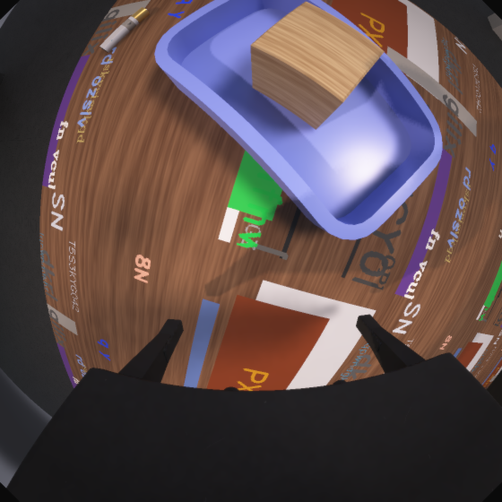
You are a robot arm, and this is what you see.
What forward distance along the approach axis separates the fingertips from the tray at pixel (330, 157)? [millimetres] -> 17 mm from the fingertips.
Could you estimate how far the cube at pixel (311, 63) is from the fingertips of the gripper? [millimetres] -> Around 126 mm, I'd say.
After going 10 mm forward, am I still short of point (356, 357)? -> Yes
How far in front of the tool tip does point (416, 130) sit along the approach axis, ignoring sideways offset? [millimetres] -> Roughly 7 mm ahead of the tips.
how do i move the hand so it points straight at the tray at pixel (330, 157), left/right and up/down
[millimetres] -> You'd go 32 mm right and 92 mm up.
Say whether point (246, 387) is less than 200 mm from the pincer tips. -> Yes
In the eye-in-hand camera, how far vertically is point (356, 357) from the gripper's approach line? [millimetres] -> Jog 53 mm down.
